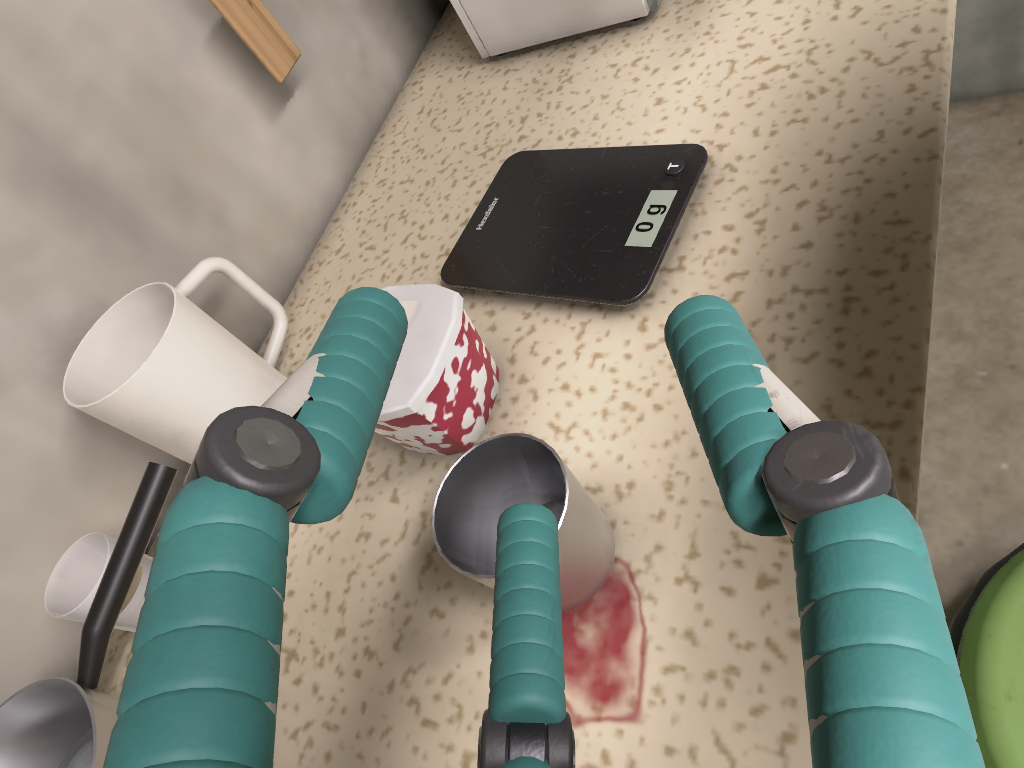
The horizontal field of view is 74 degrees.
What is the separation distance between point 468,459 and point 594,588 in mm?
114

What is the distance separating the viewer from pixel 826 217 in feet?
1.653

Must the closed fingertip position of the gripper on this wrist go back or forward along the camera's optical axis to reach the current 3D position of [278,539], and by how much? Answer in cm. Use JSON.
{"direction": "back", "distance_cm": 5.3}

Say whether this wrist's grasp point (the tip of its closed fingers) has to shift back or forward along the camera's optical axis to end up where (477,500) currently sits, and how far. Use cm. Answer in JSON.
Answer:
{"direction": "forward", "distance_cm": 31.8}

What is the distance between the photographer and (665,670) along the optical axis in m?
0.393

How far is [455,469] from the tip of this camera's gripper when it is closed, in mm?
303

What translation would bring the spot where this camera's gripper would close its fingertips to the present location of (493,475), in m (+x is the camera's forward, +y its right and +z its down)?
(0.317, -0.016, 0.051)

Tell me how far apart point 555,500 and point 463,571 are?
0.388 ft

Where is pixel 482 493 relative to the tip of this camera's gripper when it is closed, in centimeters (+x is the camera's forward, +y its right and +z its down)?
(32.0, -2.3, 6.3)

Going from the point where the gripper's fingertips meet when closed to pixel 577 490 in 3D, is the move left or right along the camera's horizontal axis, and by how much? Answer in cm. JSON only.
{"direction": "right", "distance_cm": 3.4}

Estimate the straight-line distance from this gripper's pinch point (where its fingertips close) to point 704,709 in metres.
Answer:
0.314

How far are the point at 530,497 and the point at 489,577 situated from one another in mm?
110

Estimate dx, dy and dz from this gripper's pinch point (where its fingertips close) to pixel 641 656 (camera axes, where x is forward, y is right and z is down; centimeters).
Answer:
(27.3, 7.2, 15.2)

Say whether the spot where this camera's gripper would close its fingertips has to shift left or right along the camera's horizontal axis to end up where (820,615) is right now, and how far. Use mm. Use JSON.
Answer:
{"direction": "right", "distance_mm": 27}

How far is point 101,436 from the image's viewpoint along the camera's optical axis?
2.057 ft

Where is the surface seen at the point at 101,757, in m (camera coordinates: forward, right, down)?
(0.447, -0.269, 0.245)

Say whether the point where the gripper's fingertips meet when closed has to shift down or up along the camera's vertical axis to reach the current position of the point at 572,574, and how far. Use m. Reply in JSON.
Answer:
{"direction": "down", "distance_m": 0.103}

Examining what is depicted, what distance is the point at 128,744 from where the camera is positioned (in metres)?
0.056

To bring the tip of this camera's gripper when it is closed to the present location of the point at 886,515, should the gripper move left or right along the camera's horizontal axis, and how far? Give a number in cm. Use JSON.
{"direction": "right", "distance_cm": 3.7}

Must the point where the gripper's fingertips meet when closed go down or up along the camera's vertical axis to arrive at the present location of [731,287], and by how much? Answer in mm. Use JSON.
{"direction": "up", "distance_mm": 81}
